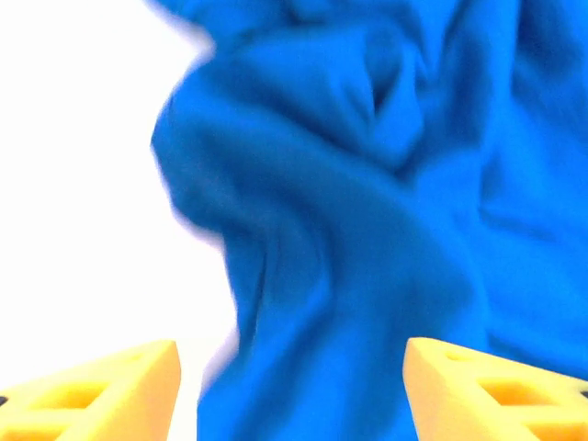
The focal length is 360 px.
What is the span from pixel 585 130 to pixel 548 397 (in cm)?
15.9

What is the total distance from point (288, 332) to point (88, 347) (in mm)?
79

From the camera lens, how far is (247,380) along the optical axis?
0.146 m

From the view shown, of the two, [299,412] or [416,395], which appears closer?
[416,395]

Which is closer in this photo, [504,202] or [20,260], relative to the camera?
[20,260]

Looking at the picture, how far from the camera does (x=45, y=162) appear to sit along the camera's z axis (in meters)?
0.140

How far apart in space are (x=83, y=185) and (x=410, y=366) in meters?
0.134

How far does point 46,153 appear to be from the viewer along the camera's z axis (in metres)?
0.140

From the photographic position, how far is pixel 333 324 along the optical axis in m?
0.152

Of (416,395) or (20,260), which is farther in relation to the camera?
(20,260)

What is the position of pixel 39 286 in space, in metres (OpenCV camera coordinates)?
(-0.097, 0.025, 0.139)

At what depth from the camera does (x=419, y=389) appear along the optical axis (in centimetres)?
8.5

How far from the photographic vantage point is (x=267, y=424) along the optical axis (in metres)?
0.146

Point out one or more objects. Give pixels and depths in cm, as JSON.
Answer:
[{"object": "t-shirt", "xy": [367, 229], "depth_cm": 14.5}]

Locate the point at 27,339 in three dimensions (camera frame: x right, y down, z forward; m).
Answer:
(-0.101, 0.045, 0.138)

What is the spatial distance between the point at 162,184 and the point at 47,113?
0.052 metres

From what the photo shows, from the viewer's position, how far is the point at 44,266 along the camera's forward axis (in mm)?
139

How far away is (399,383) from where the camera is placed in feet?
0.477
